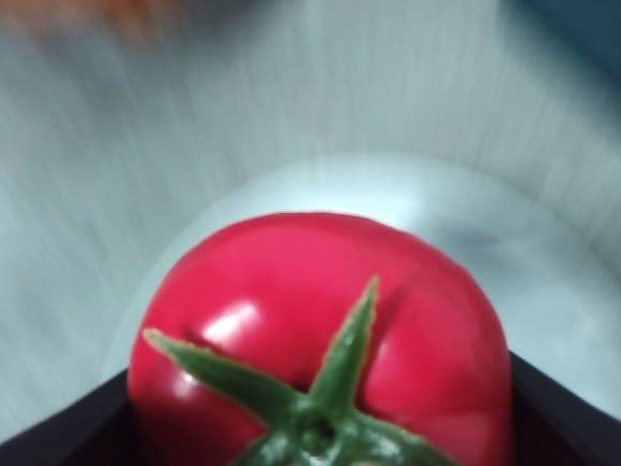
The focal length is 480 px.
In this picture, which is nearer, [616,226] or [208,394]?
[208,394]

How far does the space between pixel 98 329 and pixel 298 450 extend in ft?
0.524

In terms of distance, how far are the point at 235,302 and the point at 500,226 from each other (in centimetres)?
11.6

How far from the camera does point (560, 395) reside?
0.089 m

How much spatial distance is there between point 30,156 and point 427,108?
180mm

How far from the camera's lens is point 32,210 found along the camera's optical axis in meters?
0.224

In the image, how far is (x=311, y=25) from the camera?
0.681 ft

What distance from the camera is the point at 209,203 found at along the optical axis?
205 mm

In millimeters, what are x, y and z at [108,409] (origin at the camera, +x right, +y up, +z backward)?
(-35, -31, -87)

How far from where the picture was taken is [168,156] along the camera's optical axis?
0.700 ft

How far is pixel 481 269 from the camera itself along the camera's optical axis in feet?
0.557

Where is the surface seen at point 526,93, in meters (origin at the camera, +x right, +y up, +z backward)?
(0.082, 0.053, -0.182)

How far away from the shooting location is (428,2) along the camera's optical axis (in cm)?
19.7

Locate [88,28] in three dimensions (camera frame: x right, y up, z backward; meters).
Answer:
(-0.105, 0.097, -0.234)

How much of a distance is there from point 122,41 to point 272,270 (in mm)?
195

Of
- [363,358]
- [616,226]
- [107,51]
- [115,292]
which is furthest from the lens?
[107,51]

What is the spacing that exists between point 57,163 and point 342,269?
0.640 ft

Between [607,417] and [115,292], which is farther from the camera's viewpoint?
[115,292]

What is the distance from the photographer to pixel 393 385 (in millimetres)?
70

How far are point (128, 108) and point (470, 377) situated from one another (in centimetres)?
19.8

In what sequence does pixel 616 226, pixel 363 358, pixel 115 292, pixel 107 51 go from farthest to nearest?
pixel 107 51
pixel 115 292
pixel 616 226
pixel 363 358

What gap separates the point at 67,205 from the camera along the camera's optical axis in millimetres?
220

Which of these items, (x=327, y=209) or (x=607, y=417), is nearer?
(x=607, y=417)
